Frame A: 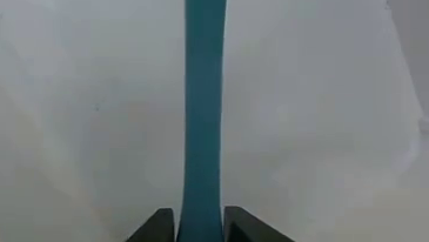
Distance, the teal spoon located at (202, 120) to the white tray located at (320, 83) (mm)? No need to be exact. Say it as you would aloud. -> sixty-seven millimetres
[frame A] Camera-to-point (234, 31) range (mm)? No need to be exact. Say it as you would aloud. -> one hundred thirty-one millimetres
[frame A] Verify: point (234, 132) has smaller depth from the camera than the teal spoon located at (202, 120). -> nope
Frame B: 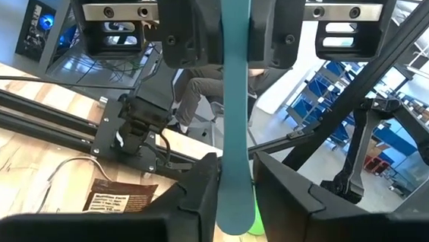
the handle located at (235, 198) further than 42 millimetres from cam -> yep
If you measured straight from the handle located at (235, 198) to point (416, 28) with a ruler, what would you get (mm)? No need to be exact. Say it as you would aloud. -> five hundred forty-five millimetres
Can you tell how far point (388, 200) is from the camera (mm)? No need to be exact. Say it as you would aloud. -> three thousand eight hundred twenty-one millimetres
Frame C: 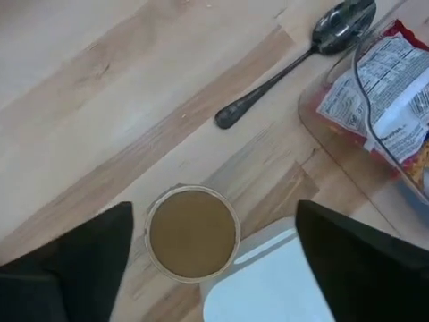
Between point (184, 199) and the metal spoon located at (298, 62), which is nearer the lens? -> point (184, 199)
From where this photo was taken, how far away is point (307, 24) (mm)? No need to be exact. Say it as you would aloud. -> three hundred twenty-seven millimetres
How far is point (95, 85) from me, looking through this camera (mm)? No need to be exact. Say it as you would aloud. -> two hundred seventy-eight millimetres
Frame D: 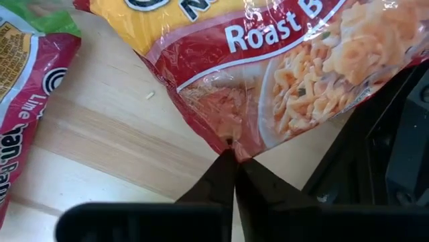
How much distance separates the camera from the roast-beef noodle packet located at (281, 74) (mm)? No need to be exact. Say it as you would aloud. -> eighty-four millimetres
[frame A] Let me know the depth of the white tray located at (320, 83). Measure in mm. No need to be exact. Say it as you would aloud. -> one hundred forty-four millimetres
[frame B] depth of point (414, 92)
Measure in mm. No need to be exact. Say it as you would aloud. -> four thousand three hundred three millimetres
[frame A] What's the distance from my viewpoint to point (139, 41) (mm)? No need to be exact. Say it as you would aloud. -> one hundred twenty-three millimetres
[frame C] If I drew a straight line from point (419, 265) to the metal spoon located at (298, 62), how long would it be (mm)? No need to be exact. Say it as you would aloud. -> two hundred eighty-nine millimetres
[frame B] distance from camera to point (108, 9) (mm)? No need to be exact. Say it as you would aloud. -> one hundred forty-four millimetres
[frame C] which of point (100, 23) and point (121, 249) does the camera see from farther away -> point (100, 23)
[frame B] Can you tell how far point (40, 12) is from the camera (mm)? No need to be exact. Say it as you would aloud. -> one thousand seven hundred eighty millimetres
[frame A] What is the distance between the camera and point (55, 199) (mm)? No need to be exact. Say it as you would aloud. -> one hundred twenty-four millimetres
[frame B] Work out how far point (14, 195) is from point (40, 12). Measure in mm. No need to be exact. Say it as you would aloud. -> one thousand nine hundred seventy-two millimetres
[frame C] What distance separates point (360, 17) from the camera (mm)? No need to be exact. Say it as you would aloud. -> three hundred six millimetres
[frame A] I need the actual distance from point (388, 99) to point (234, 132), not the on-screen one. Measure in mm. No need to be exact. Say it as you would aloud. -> sixty-one millimetres
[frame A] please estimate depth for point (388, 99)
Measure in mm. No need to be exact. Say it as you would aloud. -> one hundred fifty-four millimetres
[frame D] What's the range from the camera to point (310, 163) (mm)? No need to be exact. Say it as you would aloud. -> one hundred forty-three millimetres
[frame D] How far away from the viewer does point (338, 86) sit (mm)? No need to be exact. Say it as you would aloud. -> eighty-six millimetres
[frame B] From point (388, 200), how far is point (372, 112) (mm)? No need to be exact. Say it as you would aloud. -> four thousand seventy-three millimetres
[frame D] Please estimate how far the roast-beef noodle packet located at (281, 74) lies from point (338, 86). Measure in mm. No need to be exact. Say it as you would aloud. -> twenty-three millimetres
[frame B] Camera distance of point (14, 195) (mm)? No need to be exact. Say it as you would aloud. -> three hundred thirty millimetres
